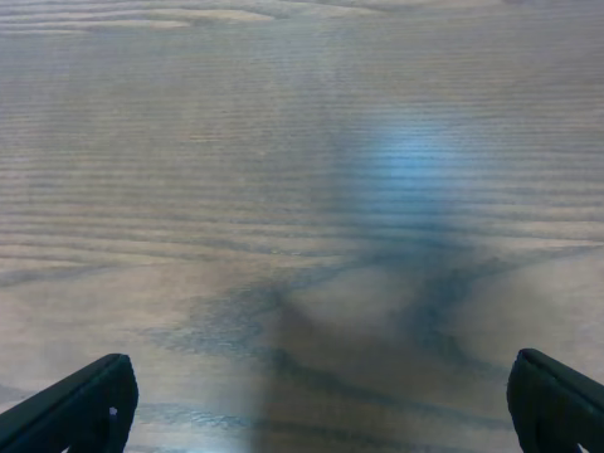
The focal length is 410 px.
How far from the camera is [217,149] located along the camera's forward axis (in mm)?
244

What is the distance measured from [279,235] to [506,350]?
0.121 m

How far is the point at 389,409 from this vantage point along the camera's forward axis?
176 mm

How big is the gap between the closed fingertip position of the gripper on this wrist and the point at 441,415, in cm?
10.8

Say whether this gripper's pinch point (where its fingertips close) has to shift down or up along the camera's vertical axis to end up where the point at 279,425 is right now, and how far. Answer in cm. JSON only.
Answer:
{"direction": "down", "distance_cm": 5.3}

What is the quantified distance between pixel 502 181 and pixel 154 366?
7.92 inches

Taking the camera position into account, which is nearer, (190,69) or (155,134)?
(155,134)

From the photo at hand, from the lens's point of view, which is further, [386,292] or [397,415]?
[386,292]

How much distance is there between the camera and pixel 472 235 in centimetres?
20.6

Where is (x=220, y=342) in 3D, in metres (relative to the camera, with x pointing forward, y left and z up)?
(0.196, 0.039, -0.055)

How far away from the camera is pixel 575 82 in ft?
0.788

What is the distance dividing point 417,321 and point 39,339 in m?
0.185

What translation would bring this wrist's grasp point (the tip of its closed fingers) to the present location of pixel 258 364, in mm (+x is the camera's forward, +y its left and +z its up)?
(95, 22, -30)

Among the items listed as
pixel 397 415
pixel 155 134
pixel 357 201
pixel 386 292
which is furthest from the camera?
pixel 155 134

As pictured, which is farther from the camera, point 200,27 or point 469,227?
point 200,27

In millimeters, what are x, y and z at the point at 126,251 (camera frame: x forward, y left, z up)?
(221, 94, -13)

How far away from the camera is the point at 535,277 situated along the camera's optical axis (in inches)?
7.61

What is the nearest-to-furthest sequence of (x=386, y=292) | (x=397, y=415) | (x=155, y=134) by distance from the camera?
(x=397, y=415) < (x=386, y=292) < (x=155, y=134)

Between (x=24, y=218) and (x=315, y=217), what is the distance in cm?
16.7

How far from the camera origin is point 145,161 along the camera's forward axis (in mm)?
246

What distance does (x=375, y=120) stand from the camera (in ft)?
0.794

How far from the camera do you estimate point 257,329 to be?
7.75 inches

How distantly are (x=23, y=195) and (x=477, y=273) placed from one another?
25.8 cm

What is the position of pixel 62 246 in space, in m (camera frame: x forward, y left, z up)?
(0.227, 0.131, -0.011)

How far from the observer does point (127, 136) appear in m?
0.255

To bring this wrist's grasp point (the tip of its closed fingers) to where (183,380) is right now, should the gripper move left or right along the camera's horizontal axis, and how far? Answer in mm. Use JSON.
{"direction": "left", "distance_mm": 57}

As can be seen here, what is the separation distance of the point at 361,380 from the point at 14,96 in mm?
288
